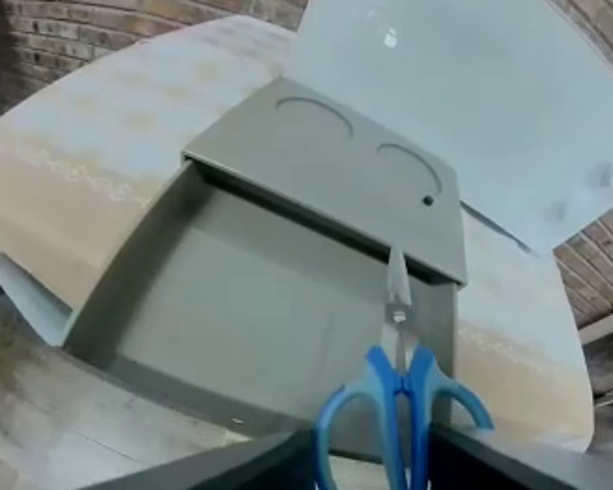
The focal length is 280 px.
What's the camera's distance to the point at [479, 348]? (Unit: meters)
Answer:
About 0.231m.
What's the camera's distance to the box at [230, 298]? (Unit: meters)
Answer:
About 0.192m.
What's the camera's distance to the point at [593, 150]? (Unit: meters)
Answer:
About 0.232m.
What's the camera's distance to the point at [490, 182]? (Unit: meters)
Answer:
About 0.319m.
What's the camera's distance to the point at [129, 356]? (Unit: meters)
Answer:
About 0.152m.
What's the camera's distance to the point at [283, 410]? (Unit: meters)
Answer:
About 0.156m.
